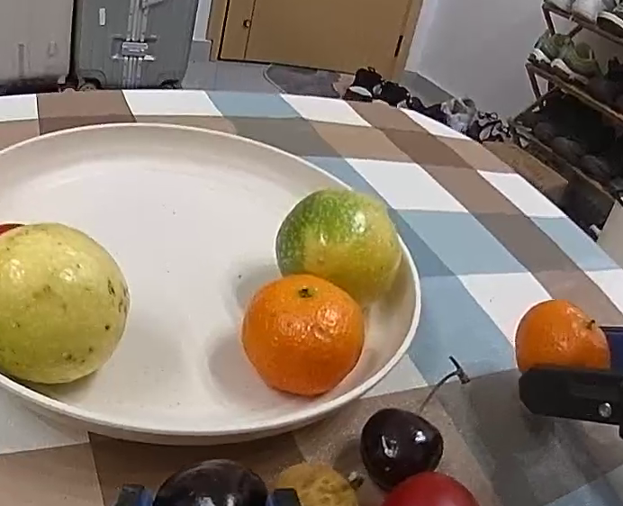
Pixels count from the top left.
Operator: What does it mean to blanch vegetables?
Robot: Boil them briefly, then cool them quickly
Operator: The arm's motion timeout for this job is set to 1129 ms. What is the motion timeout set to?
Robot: 1129 ms
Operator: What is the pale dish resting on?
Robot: A checked tablecloth
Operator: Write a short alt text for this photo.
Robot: Assorted fruit sits on and around a white plate on a checked table, with robot grippers in view.
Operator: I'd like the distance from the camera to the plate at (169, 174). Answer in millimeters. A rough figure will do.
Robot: 325mm.
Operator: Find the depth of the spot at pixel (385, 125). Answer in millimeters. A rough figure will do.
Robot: 567mm.
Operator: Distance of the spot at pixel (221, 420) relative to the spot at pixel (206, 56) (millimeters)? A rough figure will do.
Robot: 2604mm.
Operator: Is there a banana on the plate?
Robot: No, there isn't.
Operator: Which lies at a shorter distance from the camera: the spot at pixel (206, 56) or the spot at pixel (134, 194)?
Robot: The spot at pixel (134, 194).
